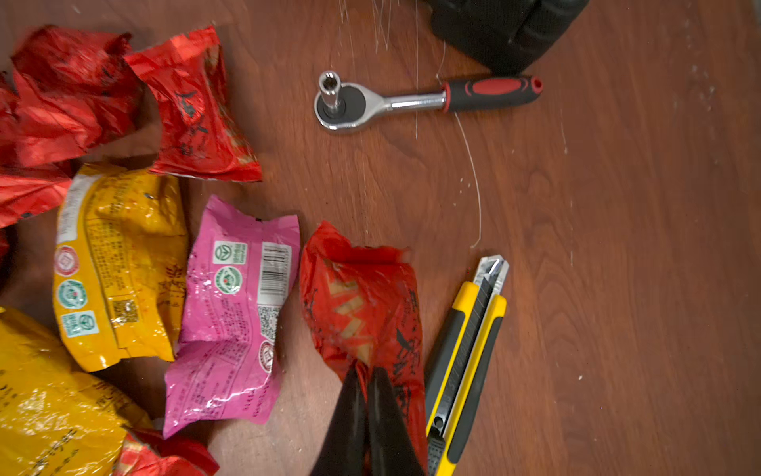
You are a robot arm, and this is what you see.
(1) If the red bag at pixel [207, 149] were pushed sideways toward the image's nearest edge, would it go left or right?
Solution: left
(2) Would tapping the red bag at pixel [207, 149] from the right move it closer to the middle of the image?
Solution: no
